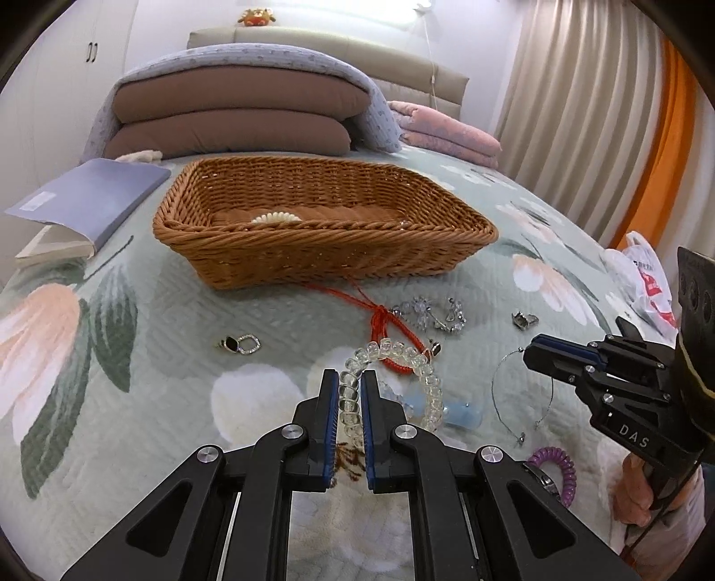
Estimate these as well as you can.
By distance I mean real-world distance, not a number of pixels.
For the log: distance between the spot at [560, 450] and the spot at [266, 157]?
0.383 m
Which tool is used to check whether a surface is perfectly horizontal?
A spirit level
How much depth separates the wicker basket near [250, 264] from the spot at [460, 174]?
0.653 m
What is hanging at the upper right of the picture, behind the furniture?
Beige and orange curtains
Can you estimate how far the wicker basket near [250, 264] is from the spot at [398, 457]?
0.145 m
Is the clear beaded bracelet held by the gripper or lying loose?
The clear beaded bracelet is held between the fingers of the gripper.
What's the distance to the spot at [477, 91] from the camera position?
1.560 m
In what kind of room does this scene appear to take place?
The scene appears to take place in a bedroom.
